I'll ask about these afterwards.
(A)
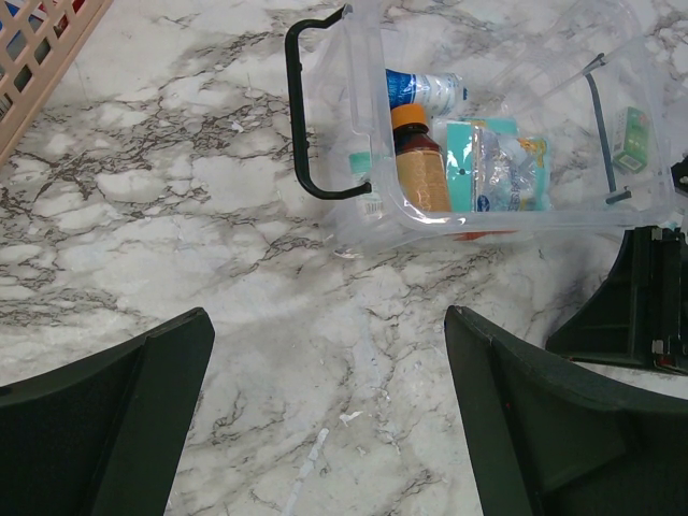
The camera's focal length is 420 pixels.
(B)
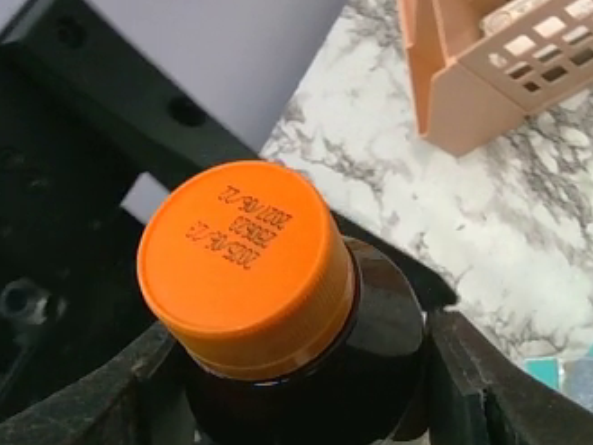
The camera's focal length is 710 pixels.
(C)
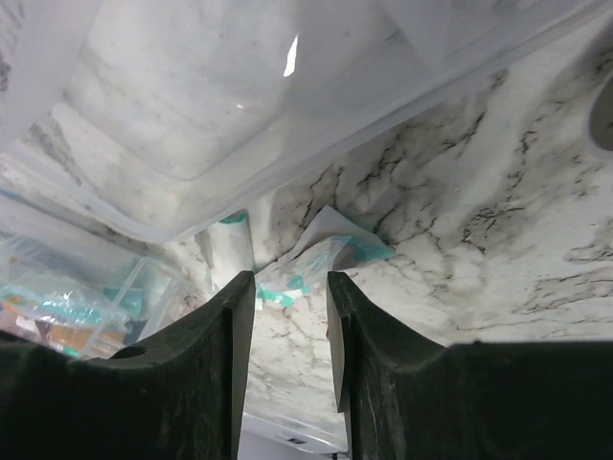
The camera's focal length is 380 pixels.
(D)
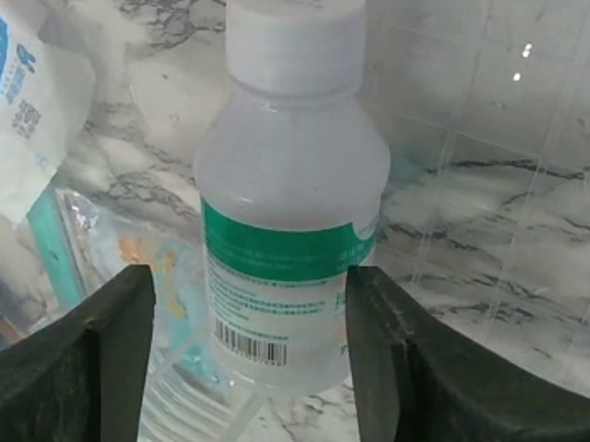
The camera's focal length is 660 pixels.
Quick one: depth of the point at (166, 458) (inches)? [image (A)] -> Around 4.4 inches.
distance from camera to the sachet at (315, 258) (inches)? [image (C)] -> 6.0 inches, roughly.
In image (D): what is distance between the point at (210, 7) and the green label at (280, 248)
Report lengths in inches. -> Straight line: 3.0 inches.
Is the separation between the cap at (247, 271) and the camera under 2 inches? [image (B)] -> No
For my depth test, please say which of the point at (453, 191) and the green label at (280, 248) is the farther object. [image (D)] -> The more distant is the point at (453, 191).
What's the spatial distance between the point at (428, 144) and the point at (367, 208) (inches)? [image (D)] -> ~1.2 inches
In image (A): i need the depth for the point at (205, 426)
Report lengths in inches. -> Roughly 10.5 inches.
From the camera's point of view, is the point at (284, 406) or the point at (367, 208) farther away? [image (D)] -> The point at (284, 406), I'd say.
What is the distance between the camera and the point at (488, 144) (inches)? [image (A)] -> 13.0 inches from the camera.
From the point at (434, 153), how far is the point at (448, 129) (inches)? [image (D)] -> Looks like 0.3 inches.
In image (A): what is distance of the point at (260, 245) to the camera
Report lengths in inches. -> About 11.7 inches from the camera.
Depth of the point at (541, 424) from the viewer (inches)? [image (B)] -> 3.2 inches.
